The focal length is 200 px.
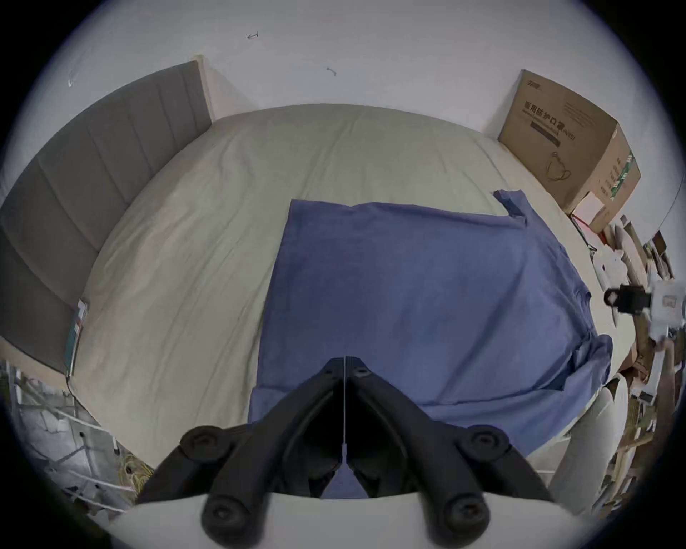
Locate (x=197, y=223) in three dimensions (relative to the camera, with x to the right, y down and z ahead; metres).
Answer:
(-0.252, -0.090, 0.286)

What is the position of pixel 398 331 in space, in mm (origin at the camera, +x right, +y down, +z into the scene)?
(60, 62, 212)

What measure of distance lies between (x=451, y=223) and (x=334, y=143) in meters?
0.342

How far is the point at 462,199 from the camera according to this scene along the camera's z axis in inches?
13.56

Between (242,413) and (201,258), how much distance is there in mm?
214

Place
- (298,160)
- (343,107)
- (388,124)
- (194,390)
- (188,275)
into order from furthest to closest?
(343,107) → (388,124) → (298,160) → (188,275) → (194,390)

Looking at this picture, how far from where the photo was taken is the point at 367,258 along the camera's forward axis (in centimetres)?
25.9

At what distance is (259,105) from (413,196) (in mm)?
895

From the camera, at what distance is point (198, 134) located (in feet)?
1.883

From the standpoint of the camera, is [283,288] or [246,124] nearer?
[283,288]

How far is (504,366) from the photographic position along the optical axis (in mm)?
187

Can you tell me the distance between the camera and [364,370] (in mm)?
91

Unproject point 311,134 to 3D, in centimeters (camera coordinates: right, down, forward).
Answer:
(-9.0, -39.2, 47.2)

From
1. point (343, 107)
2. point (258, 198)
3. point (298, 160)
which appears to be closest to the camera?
point (258, 198)

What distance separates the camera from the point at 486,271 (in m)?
0.259

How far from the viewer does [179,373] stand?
16.8cm

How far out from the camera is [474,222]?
12.31 inches

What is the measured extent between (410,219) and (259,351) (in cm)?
27.8

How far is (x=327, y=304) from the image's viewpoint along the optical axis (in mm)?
225

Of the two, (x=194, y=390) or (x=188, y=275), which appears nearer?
(x=194, y=390)

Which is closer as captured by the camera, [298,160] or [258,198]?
[258,198]

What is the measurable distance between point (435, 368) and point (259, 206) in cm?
33.9

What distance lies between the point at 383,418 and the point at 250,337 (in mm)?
182
